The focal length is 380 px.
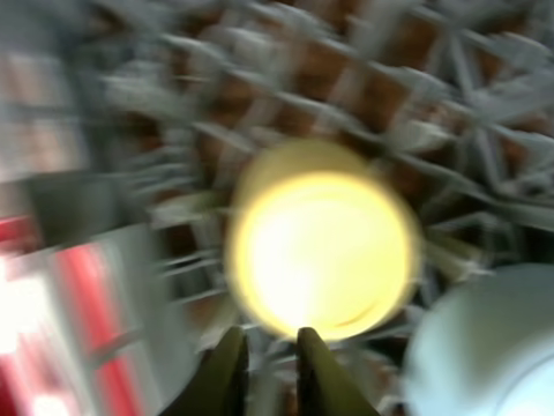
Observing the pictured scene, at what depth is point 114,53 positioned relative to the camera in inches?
8.63

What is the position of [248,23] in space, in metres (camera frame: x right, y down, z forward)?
(-0.016, -0.105, 0.213)

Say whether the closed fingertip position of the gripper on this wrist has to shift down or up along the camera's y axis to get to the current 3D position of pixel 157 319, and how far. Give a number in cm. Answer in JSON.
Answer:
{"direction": "down", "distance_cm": 2.8}

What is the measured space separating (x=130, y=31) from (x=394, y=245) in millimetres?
196

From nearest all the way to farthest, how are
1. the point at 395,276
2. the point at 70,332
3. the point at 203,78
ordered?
the point at 395,276
the point at 70,332
the point at 203,78

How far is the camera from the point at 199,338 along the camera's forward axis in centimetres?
23.4

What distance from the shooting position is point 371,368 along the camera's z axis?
224mm

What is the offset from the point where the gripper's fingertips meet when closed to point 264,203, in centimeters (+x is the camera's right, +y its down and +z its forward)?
(-0.2, -3.6, 1.8)

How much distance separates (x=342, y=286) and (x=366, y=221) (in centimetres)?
2.1

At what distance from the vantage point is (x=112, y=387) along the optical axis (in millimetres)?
163

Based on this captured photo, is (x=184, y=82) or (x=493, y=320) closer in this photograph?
(x=493, y=320)

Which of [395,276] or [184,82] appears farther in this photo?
[184,82]

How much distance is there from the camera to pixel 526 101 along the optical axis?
0.207m

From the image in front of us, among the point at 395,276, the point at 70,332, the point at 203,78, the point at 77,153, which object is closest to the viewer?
the point at 395,276

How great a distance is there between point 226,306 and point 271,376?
1.94 inches

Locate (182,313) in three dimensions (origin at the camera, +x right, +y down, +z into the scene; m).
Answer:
(-0.058, 0.065, 0.230)

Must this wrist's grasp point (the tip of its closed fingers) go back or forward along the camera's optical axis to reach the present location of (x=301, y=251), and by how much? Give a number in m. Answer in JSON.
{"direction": "forward", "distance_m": 0.019}

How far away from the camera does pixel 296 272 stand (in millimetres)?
115

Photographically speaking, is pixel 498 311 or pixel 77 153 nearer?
pixel 498 311

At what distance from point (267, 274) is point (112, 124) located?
0.529 ft

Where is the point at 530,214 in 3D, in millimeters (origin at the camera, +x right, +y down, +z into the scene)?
(124, 3, 184)

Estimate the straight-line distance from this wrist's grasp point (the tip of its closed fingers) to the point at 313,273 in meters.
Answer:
0.028

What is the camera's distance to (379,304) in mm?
118

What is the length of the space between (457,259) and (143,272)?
0.520 ft

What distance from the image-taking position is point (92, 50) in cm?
21.9

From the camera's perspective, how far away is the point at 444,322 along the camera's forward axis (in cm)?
17.3
